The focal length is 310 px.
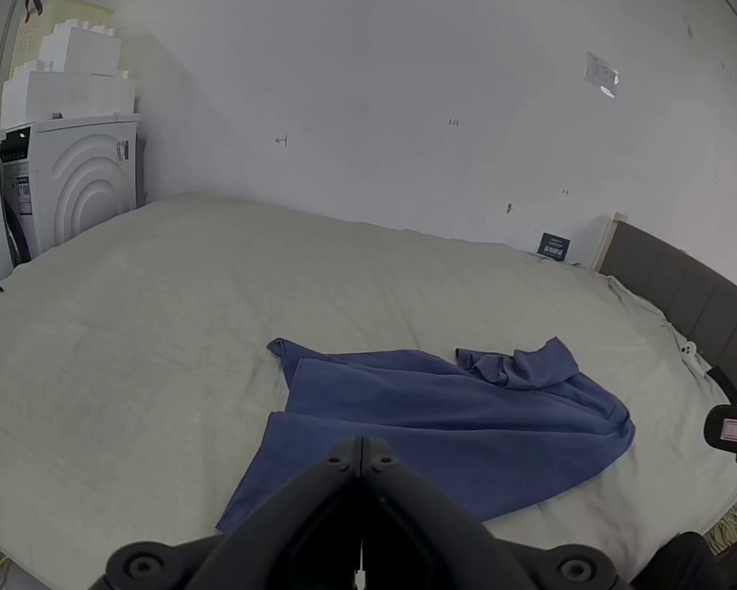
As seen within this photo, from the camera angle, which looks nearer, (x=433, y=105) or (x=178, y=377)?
(x=178, y=377)

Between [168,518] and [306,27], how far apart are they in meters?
1.407

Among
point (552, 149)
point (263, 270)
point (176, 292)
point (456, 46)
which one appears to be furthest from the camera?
point (552, 149)

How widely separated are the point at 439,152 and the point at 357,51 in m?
0.514

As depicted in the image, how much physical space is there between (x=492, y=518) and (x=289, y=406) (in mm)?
261

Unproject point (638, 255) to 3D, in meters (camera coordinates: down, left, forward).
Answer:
(-0.183, -1.193, 1.046)

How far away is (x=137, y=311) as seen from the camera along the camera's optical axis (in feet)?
1.377

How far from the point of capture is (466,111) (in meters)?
1.081

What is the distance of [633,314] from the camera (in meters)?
0.863

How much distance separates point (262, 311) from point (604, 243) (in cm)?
161.1

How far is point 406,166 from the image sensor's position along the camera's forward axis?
46.30 inches

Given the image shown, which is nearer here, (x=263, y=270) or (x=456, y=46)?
(x=263, y=270)

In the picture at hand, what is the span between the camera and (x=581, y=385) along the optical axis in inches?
16.90

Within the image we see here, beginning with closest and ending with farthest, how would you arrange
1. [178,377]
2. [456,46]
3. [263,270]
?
[178,377]
[263,270]
[456,46]

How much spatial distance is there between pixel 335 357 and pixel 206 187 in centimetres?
110.2

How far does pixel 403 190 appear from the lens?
4.005ft

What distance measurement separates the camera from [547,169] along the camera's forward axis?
1190 mm

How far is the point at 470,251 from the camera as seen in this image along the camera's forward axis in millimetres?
1094

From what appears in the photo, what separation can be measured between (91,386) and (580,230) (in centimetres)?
180.0

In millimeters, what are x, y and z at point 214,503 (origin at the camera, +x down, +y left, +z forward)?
(189, 140, 221)

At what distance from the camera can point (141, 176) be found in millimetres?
1100

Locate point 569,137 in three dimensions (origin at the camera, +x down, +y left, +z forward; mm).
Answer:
(-716, -909, 1118)

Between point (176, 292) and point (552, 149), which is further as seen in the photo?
point (552, 149)
